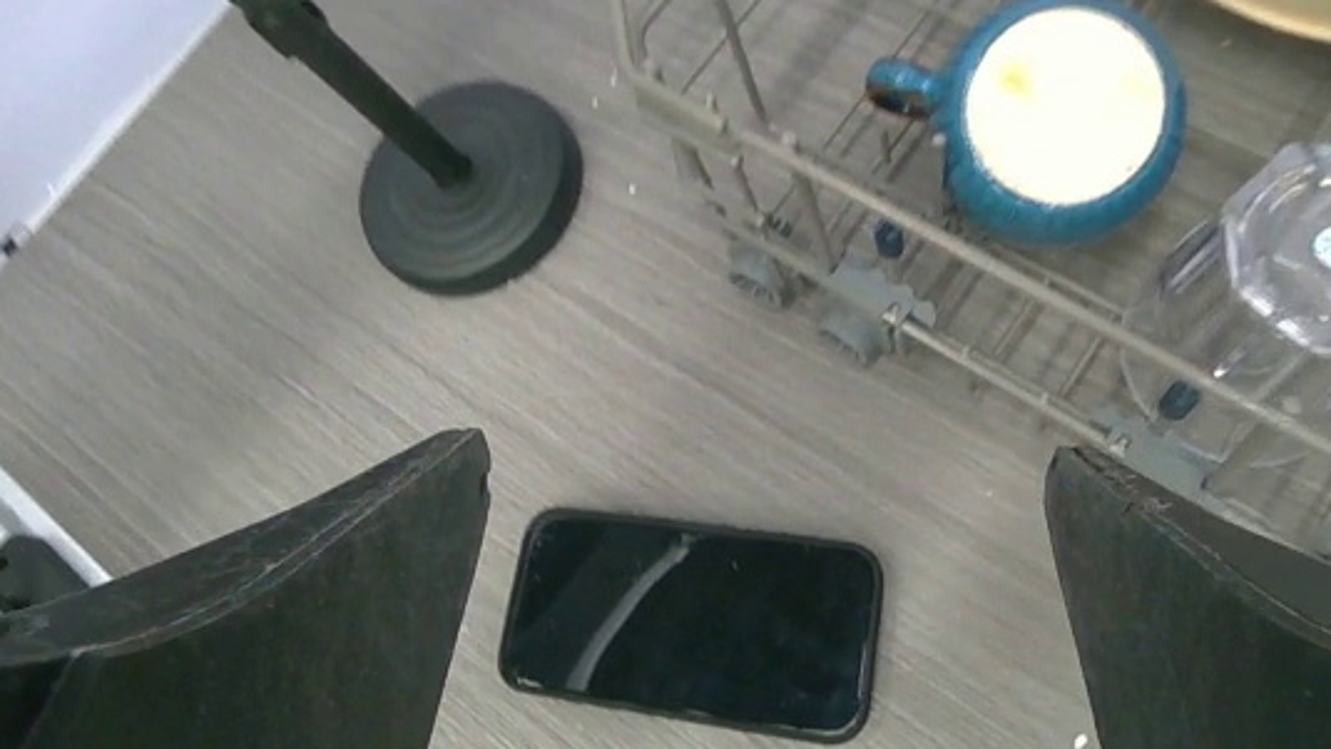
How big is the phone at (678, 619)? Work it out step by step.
Real size ≈ 14.9 cm
Edge pixels: (513, 596), (875, 648)
Size in the image = sqrt((875 - 513)^2 + (648 - 596)^2) = 366 px
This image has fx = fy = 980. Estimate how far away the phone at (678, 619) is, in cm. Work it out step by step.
Distance from the camera = focal length * real size / size in the image = 980 * 14.9 / 366 = 39.9 cm
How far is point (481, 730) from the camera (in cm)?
39.4
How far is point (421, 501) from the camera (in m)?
0.12
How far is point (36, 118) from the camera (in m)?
0.56
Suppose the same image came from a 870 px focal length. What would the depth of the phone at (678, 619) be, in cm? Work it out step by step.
Distance from the camera = focal length * real size / size in the image = 870 * 14.9 / 366 = 35.4 cm
